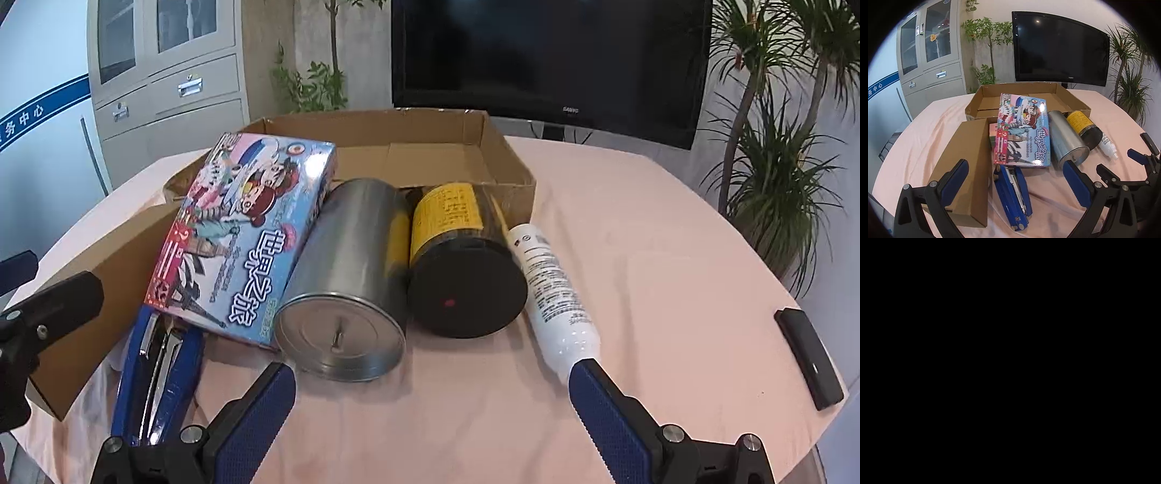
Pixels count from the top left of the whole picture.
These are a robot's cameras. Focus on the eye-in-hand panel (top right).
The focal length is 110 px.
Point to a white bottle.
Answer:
[1108, 144]

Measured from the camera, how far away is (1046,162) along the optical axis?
243mm

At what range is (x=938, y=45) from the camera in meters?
0.694

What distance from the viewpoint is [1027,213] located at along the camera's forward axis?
154mm

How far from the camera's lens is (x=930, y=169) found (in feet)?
0.824

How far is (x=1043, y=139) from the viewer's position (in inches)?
10.55

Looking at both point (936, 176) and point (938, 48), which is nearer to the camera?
point (936, 176)

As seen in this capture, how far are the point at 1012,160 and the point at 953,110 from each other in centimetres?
44.0

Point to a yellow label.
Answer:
(1084,126)

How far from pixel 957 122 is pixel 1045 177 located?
0.384m

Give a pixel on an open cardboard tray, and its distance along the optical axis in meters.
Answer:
(985, 91), 0.606 meters

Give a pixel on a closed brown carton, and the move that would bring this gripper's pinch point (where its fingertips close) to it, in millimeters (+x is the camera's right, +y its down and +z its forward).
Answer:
(965, 156), offset (-92, 23, 60)

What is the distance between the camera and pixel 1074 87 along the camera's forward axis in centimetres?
108.1

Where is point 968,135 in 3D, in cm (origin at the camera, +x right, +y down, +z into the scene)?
(-10.7, 2.4, 24.7)

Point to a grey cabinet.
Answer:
(928, 55)

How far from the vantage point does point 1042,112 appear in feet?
0.989

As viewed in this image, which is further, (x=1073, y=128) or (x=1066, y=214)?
(x=1073, y=128)

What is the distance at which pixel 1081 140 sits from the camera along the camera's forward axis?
0.751 feet

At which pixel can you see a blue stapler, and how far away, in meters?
(1013, 195), 0.178 meters

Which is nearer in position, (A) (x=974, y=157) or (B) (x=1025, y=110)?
(A) (x=974, y=157)

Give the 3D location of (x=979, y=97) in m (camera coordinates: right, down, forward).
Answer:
(-0.178, -0.137, 0.549)

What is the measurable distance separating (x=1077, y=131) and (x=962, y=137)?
29.3 cm

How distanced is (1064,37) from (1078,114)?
83.9cm
